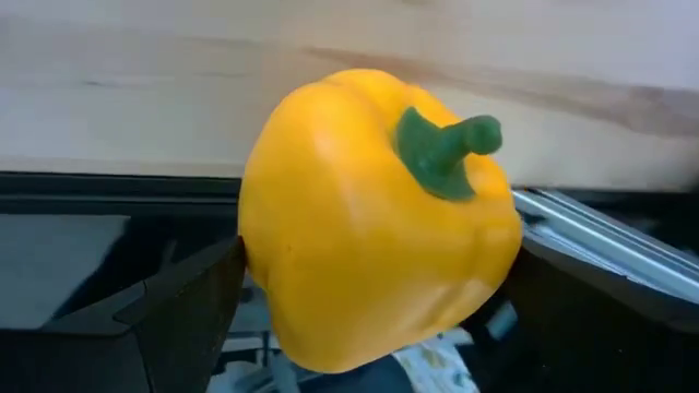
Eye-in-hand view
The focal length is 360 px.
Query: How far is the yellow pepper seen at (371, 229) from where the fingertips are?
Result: 0.04 m
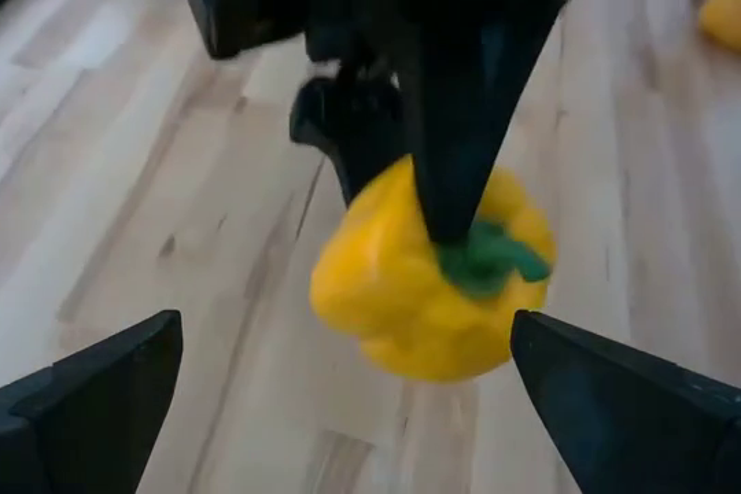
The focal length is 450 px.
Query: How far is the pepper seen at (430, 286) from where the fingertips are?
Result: 0.03 m
